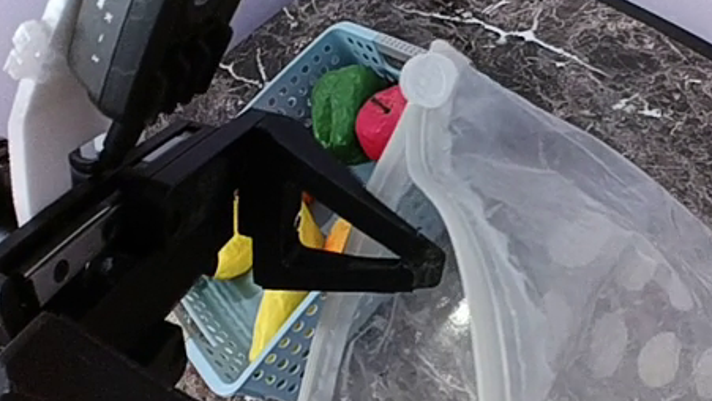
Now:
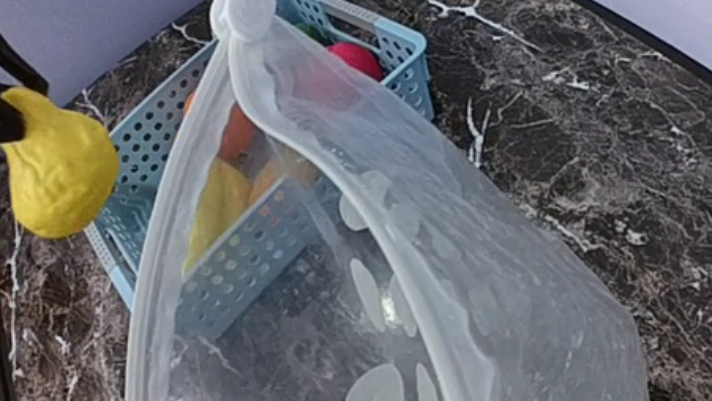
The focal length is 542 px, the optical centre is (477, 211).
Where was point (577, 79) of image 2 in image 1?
[648, 106]
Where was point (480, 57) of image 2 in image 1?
[545, 87]
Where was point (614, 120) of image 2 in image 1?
[690, 150]
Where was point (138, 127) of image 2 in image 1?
hidden
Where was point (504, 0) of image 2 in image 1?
[563, 21]
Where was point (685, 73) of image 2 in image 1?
out of view
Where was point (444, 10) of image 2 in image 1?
[502, 35]
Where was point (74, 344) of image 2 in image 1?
out of view
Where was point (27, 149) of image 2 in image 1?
moved
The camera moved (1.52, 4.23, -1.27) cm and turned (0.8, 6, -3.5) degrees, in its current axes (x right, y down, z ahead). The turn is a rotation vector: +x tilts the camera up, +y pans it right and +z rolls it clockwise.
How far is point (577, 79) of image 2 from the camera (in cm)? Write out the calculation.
In image 1: (648, 106)
Lens distortion: too large to triangulate
Depth by eye ≈ 47.3 cm
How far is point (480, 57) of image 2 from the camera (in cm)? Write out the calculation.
In image 1: (545, 87)
Lens distortion: small
Without the rotation = (545, 87) rotated by (-0.8, -6, 3.5) degrees = (495, 99)
Parallax in y = 99 - 57 = 42 px
Pixels from centre = 99 - 211 = -112 px
Depth = (focal length × move down - pixels from centre × move ahead) / parallax = (542 × 4.23 - (-112) × (-1.27)) / 42 = (2292.66 - 142.24) / 42 = 2150.42 / 42 = 51.2 cm
